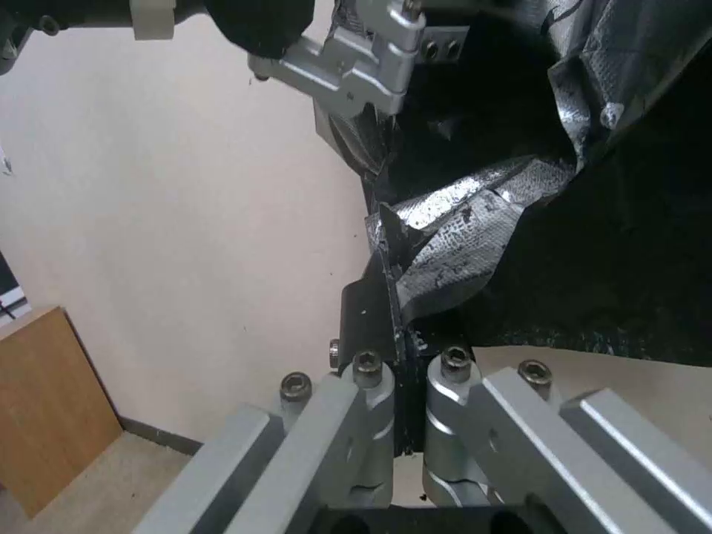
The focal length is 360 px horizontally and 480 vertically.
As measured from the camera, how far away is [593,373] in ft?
1.268
